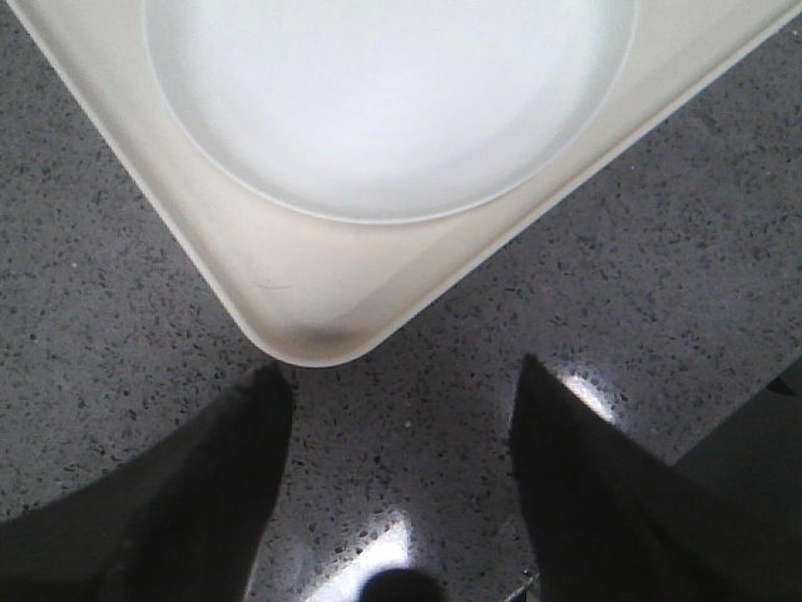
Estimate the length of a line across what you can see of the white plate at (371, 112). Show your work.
Actual span ≈ 15.8 cm
Edges: (173, 111), (594, 111)
Span in the image = 594 - 173 = 421 px
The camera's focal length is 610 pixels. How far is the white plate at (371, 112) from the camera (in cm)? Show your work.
Distance from the camera = focal length * actual span / span in the image = 610 * 15.8 / 421 = 22.9 cm
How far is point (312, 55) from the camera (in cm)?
25.0
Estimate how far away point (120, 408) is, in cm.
22.9
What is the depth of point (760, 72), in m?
0.233
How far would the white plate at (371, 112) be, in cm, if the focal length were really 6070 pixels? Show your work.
Distance from the camera = focal length * actual span / span in the image = 6070 * 15.8 / 421 = 227.8 cm
